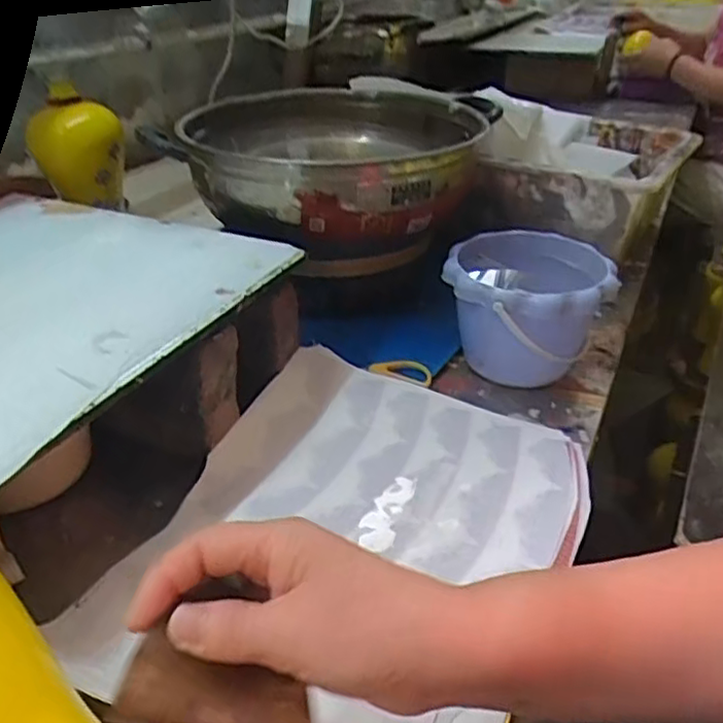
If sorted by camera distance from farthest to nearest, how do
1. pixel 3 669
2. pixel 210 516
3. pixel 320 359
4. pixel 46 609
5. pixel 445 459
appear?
1. pixel 320 359
2. pixel 445 459
3. pixel 210 516
4. pixel 46 609
5. pixel 3 669

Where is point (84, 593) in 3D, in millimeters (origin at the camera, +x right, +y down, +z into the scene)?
(-186, 157, 456)

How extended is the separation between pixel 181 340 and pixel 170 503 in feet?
0.433

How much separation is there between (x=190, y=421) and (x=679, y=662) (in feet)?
1.243

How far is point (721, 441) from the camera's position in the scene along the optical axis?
721 millimetres

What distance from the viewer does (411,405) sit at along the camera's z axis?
62.7 cm

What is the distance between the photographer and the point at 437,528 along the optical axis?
505 mm

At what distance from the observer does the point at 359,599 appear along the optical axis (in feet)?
0.867

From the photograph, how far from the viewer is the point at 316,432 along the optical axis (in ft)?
1.967

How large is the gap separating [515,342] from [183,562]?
1.331 feet

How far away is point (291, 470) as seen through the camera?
1.846 feet

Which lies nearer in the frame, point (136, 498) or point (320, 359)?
point (136, 498)

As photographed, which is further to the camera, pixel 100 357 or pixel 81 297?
pixel 81 297

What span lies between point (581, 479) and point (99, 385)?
37.9cm

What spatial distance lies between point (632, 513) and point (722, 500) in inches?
19.31

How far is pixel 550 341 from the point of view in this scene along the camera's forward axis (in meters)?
0.612

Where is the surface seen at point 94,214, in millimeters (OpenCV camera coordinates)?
(-269, -148, 683)

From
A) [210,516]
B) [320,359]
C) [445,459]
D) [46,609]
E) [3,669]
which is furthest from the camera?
[320,359]

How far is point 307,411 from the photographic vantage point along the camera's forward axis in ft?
2.001

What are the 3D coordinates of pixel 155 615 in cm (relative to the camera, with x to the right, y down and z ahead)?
(-8.5, 10.4, 27.9)

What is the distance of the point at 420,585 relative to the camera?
0.277 meters

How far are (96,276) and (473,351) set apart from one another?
0.352m

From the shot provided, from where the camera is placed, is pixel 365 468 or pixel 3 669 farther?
pixel 365 468
